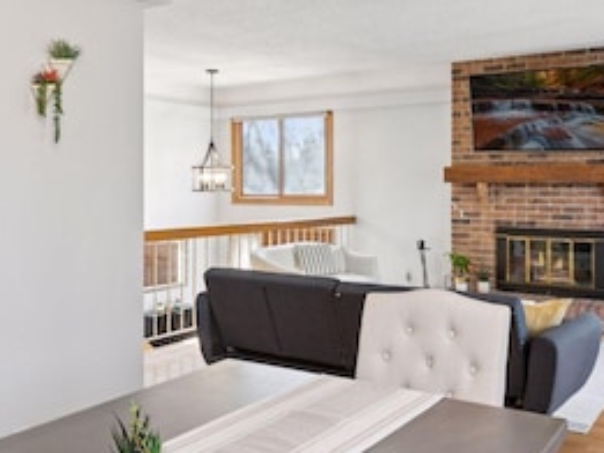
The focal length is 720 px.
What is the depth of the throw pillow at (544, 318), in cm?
348.0
